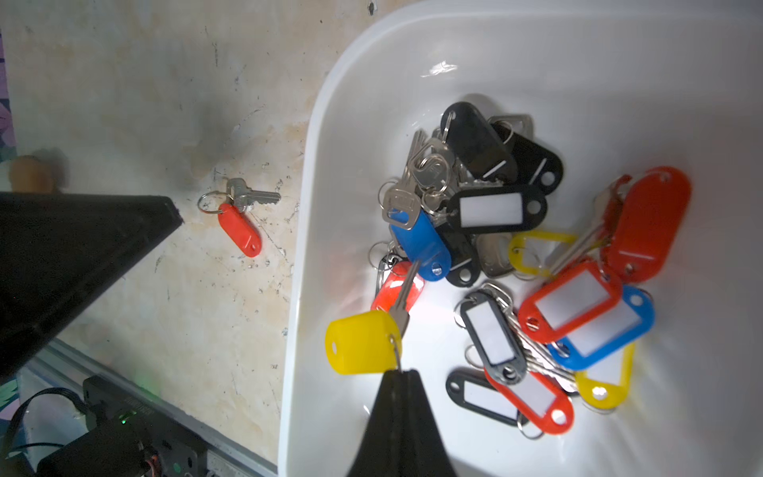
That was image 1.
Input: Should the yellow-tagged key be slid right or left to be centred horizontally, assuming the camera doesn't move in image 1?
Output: Left
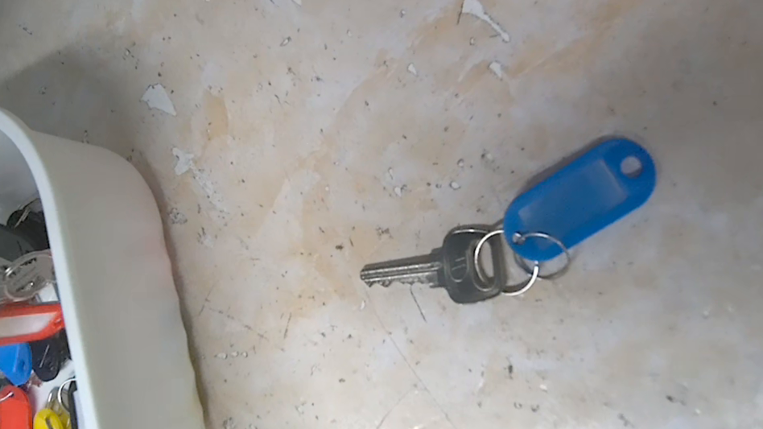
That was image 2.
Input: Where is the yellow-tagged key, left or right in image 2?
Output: Left
